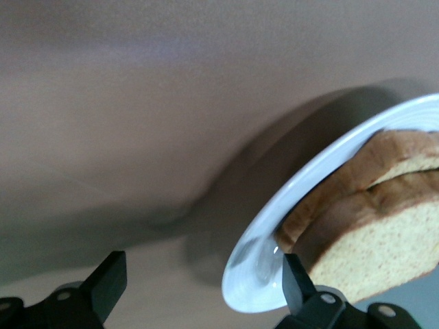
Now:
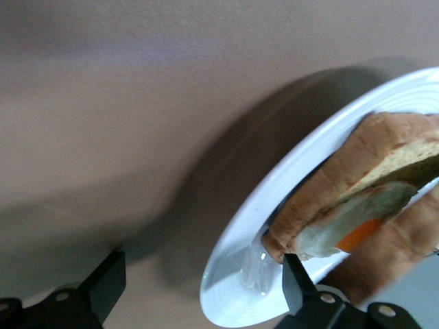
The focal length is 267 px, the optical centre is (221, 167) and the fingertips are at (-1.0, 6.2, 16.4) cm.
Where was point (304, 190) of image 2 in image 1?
[317, 192]
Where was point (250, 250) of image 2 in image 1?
[264, 244]
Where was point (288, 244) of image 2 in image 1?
[299, 239]
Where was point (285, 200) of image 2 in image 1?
[301, 200]
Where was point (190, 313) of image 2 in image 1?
[208, 301]
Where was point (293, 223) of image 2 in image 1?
[306, 220]
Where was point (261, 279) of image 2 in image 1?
[273, 271]
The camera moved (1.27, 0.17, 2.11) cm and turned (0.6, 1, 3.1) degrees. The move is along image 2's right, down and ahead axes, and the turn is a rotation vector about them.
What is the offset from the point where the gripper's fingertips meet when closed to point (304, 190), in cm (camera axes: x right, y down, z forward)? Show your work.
Match in image 1: (317, 192)
Lens distortion: small
Without the rotation = (317, 192) rotated by (-0.6, -1, -3.1) degrees = (313, 190)
Parallax in x = 313 - 304 = 9 px, too small to triangulate
Depth ≈ 14.6 cm
Right of the camera = (x - centre x) · depth / focal length = (304 - 221) · 14.6 / 267 = 4.5 cm
Down from the camera = (y - centre y) · depth / focal length = (190 - 167) · 14.6 / 267 = 1.3 cm
From the fingertips = (right, down, depth) - fingertips = (4.5, 1.3, 14.6) - (-1.0, 6.2, 16.4) = (5.5, -4.9, -1.8) cm
Is that point where the fingertips would close? no
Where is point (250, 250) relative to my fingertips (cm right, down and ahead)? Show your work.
Match in image 1: (264, 244)
Lens distortion: small, but there's too little parallax to triangulate reliably
Depth ≈ 17.2 cm
Right of the camera = (x - centre x) · depth / focal length = (250 - 221) · 17.2 / 267 = 1.9 cm
Down from the camera = (y - centre y) · depth / focal length = (250 - 167) · 17.2 / 267 = 5.3 cm
From the fingertips = (right, down, depth) - fingertips = (1.9, 5.3, 17.2) - (-1.0, 6.2, 16.4) = (2.9, -0.9, 0.8) cm
Is that point where the fingertips would close? maybe
